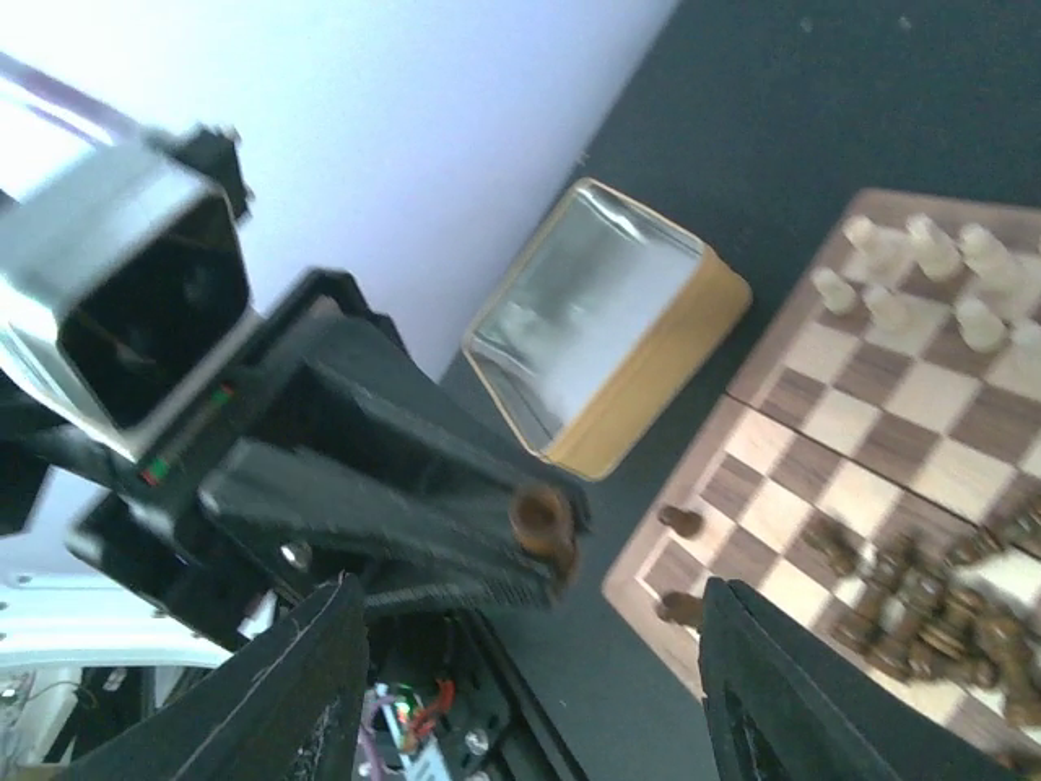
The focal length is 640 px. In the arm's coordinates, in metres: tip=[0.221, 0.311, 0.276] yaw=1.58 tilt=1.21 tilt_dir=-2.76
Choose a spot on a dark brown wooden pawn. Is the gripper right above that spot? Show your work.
Dark brown wooden pawn: pixel (685, 521)
Where the gripper would land: (996, 750)
Gap right in the picture ≈ -0.100 m
Gap up in the picture ≈ 0.116 m
Picture right, in the arm's axes = (cos(yaw), sin(yaw)) = (cos(1.58), sin(1.58)) = (-0.009, 1.000)
Picture up, in the arm's axes = (-sin(yaw), cos(yaw)) = (-1.000, -0.009)
Move = gap right × picture right + gap up × picture up = -0.100 × (-0.009, 1.000) + 0.116 × (-1.000, -0.009) = (-0.115, -0.101) m
Target = tip + move = (0.221, 0.311) + (-0.115, -0.101) = (0.106, 0.210) m
Distance to move = √((-0.115)² + (-0.101)²) = 0.153 m
Lined up (within 0.02 m)? 0.153 ≥ 0.02, so no
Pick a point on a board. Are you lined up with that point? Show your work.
Board: pixel (875, 430)
Where the gripper would land: (996, 750)
Gap right in the picture ≈ 0.004 m
Gap up in the picture ≈ 0.135 m
Picture right, in the arm's axes = (cos(yaw), sin(yaw)) = (cos(1.58), sin(1.58)) = (-0.009, 1.000)
Picture up, in the arm's axes = (-sin(yaw), cos(yaw)) = (-1.000, -0.009)
Move = gap right × picture right + gap up × picture up = 0.004 × (-0.009, 1.000) + 0.135 × (-1.000, -0.009) = (-0.135, 0.003) m
Target = tip + move = (0.221, 0.311) + (-0.135, 0.003) = (0.086, 0.314) m
Distance to move = √((-0.135)² + 0.003²) = 0.135 m
Lined up (within 0.02 m)? 0.135 ≥ 0.02, so no
